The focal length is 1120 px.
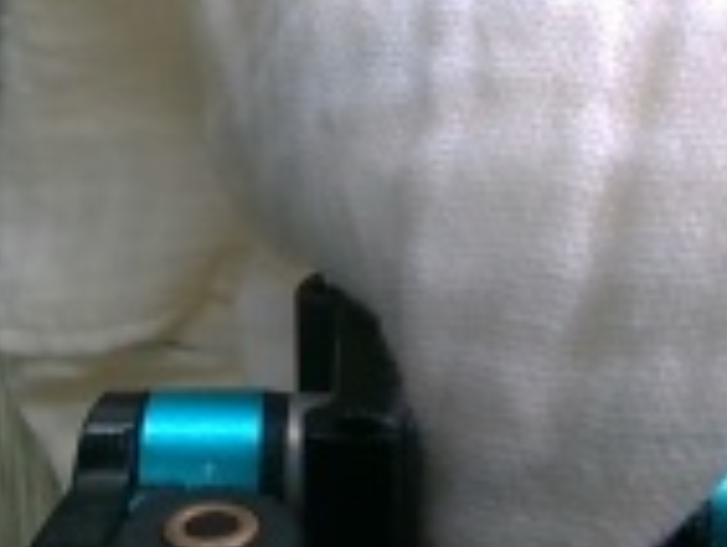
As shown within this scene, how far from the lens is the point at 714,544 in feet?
0.27

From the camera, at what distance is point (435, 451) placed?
82 millimetres

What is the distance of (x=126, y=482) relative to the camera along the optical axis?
0.09 metres

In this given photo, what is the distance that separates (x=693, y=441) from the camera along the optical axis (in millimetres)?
77

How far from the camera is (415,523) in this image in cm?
8.3

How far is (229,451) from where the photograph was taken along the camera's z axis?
8.5 centimetres

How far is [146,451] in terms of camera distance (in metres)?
0.09
